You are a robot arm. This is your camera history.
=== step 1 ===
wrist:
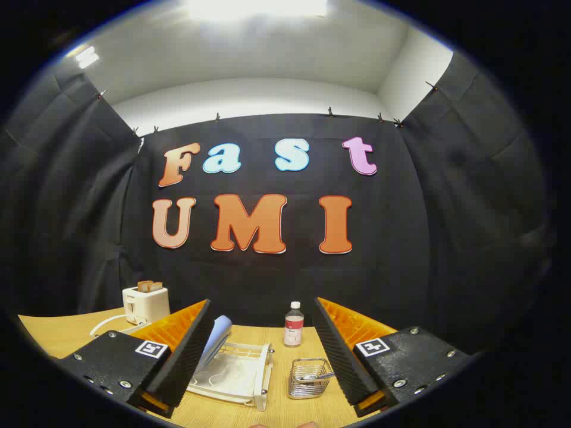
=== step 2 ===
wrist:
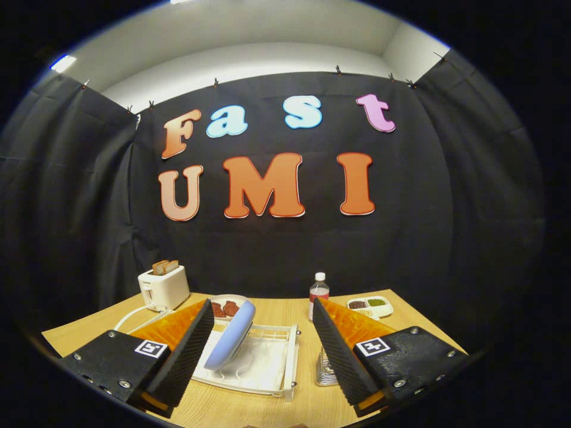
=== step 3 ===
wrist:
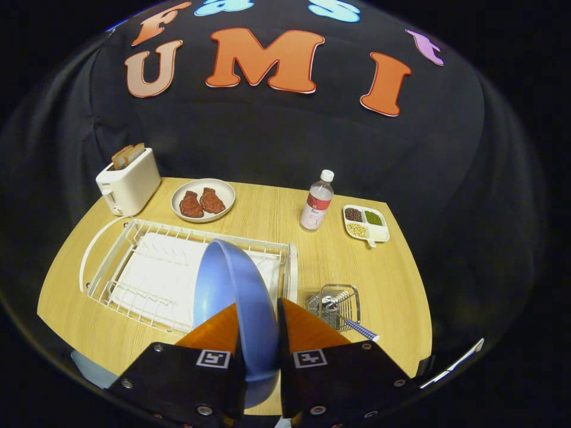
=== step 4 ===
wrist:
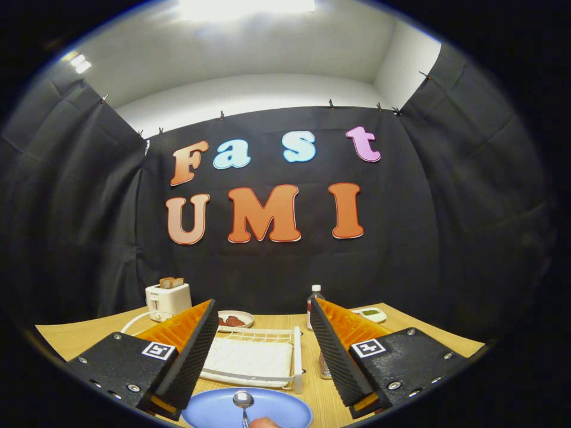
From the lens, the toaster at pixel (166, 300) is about 19.6 in away.
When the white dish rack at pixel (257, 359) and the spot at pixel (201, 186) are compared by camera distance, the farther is the spot at pixel (201, 186).
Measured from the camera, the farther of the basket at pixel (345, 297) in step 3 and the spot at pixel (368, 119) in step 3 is the spot at pixel (368, 119) in step 3.
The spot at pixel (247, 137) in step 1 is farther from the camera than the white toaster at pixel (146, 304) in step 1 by 22.6 in.
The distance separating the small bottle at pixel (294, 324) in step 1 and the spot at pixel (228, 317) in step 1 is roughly 15.1 in.
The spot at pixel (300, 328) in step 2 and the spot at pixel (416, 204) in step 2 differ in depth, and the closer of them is the spot at pixel (300, 328) in step 2.
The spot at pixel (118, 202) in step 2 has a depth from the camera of 30.0 in.
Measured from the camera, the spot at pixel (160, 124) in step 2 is 33.8 in away.
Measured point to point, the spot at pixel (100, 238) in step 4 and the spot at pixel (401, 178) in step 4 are 64.2 in apart.
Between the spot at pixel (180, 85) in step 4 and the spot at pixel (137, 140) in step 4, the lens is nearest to the spot at pixel (137, 140) in step 4.
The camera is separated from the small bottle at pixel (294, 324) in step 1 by 18.3 in.
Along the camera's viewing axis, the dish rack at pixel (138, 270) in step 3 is 12.8 in out.
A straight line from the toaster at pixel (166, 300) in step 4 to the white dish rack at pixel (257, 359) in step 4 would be 14.8 in long.
